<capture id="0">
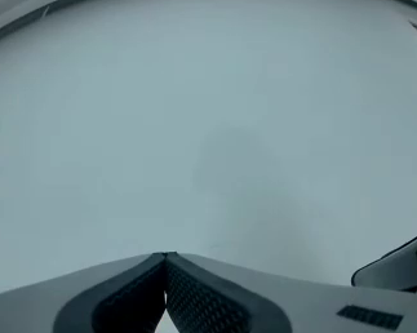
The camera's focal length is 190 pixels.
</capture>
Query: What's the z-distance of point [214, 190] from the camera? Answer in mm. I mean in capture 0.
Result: 596
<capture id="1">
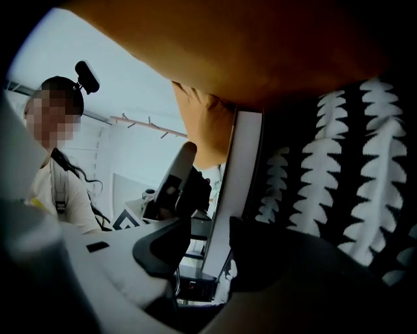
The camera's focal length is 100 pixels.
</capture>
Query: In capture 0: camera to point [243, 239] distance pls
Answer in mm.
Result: 555
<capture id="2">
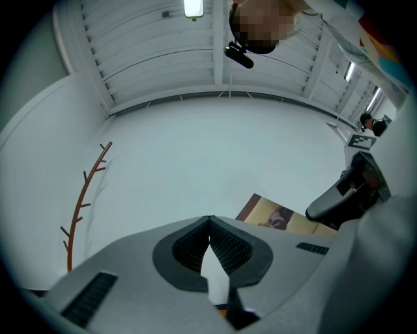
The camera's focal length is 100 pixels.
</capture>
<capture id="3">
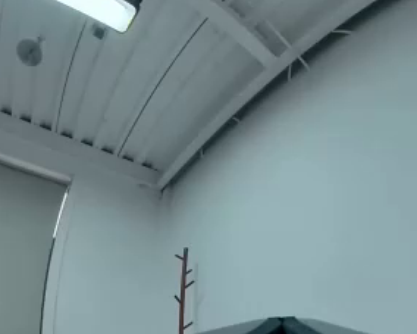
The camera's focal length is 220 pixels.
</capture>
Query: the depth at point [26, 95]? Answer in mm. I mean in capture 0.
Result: 660
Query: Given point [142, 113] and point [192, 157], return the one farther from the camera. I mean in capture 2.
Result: point [142, 113]
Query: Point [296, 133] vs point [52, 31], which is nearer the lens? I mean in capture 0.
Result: point [296, 133]
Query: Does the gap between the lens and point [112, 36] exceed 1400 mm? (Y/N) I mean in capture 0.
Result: N
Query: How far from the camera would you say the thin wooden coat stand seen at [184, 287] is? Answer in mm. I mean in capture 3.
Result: 1461
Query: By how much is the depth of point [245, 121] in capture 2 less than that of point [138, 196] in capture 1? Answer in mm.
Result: 853
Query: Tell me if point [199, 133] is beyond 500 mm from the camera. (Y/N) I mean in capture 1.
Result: N
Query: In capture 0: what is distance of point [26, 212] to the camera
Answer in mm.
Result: 491
